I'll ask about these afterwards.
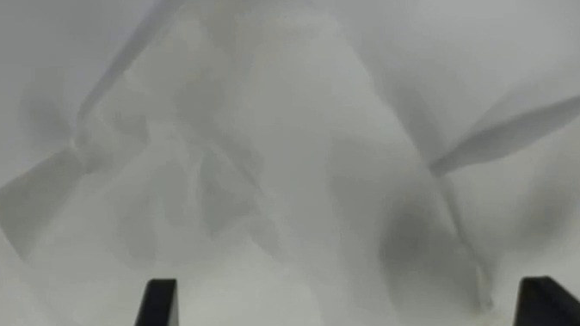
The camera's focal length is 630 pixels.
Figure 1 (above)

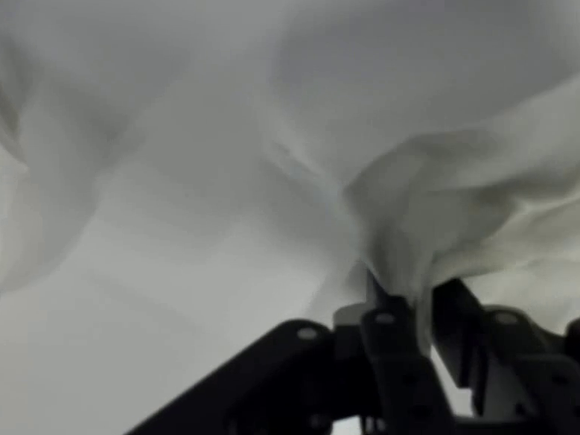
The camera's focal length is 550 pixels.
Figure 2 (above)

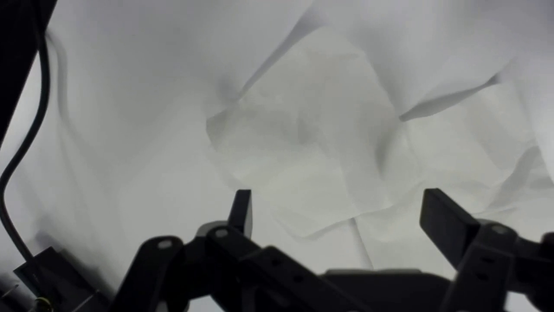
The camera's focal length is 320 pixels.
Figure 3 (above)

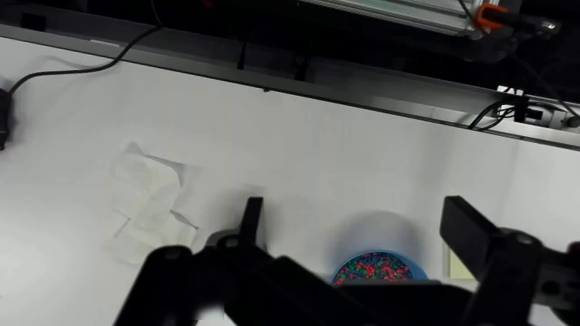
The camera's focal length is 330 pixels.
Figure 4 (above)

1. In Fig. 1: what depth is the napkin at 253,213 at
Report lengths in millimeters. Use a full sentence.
The depth of the napkin at 253,213 is 193mm.
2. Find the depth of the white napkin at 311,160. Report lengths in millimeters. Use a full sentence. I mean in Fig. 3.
Relative to the camera, the white napkin at 311,160 sits at a depth of 231mm.
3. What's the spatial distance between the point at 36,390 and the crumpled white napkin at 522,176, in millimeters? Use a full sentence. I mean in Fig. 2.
The actual distance between the point at 36,390 and the crumpled white napkin at 522,176 is close to 213mm.
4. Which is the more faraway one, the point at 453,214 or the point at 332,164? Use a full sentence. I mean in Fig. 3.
In terms of distance to the camera, between the point at 453,214 and the point at 332,164 the larger belongs to the point at 332,164.
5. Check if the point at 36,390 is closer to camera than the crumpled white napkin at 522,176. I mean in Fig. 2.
Nope
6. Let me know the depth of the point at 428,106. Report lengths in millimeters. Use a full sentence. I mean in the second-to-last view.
The point at 428,106 appears at a camera distance of 201mm.
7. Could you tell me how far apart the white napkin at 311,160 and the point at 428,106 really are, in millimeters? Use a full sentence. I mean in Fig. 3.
Between the white napkin at 311,160 and the point at 428,106, the distance is 84mm.
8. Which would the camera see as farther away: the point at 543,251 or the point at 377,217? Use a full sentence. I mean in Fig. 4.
Seen from the camera, of the point at 543,251 and the point at 377,217 the further one is the point at 377,217.
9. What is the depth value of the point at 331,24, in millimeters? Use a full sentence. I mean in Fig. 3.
The photo places the point at 331,24 at a depth of 199mm.
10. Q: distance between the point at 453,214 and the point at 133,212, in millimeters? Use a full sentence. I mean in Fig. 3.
The point at 453,214 and the point at 133,212 are 260mm apart.
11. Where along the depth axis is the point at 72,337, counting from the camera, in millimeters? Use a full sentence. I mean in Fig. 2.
The distance from the camera to the point at 72,337 comes out to 215mm.
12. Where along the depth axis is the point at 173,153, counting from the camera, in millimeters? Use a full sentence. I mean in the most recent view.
The point at 173,153 sits 595mm from the camera.
